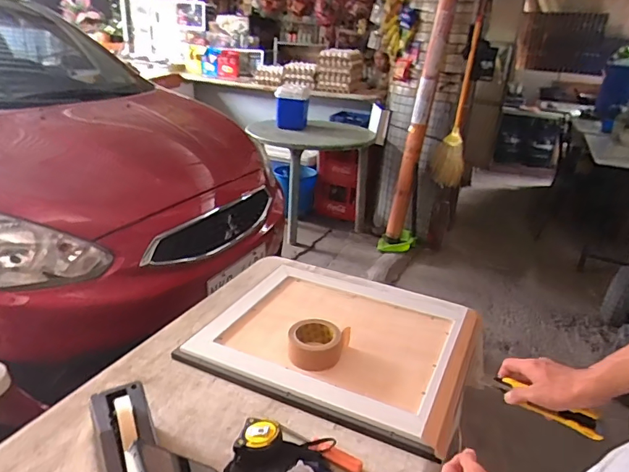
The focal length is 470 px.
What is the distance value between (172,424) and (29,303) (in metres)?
0.72

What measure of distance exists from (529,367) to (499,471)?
1.56 meters

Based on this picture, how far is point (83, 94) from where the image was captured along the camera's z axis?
8.205 feet

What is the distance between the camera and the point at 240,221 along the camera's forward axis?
72.29 inches

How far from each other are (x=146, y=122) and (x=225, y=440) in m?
1.71

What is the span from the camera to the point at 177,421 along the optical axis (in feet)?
2.60

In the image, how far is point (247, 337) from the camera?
97.3 centimetres

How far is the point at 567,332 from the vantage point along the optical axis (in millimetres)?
2446

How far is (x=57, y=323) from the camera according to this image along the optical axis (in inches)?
53.23

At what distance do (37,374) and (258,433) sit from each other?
3.266 feet

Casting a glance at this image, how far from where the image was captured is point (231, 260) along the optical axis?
70.02 inches

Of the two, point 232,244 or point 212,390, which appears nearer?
point 212,390

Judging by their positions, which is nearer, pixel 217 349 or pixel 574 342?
pixel 217 349

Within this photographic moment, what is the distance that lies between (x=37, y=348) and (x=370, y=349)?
3.282 ft

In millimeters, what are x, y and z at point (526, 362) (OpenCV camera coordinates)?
(293, 175, 648)

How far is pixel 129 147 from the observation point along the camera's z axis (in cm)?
211.8

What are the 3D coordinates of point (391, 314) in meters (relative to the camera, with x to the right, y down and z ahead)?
(0.176, 0.180, 1.071)

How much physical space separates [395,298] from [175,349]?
0.52m

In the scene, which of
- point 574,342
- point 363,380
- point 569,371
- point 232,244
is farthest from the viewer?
point 574,342

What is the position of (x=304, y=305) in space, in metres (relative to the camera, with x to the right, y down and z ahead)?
(-0.024, 0.162, 1.089)

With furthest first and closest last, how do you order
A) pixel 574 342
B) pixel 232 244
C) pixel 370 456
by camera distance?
pixel 574 342 > pixel 232 244 > pixel 370 456

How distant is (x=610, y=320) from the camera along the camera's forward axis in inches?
98.35

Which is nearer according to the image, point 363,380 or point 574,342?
point 363,380
